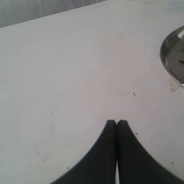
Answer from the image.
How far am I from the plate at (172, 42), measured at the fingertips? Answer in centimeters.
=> 31.6 centimeters.
